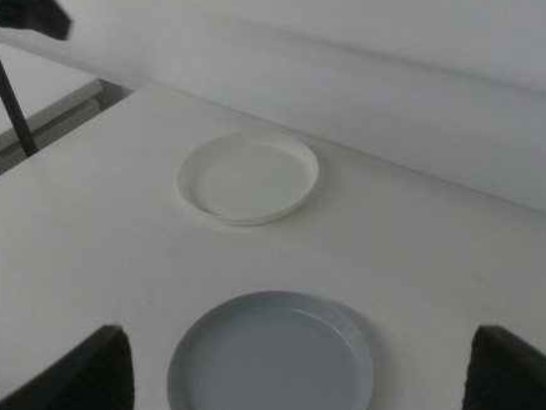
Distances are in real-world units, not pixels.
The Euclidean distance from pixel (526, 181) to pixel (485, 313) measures 0.183 meters.
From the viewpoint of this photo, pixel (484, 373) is 0.110 meters away.
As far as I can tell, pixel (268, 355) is 0.528 meters from the camera.
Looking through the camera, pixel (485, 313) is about 0.556 meters away.
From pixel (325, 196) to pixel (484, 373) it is 0.596 meters.
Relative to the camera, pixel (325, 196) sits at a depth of 0.704 meters.
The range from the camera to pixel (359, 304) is 0.576 meters.
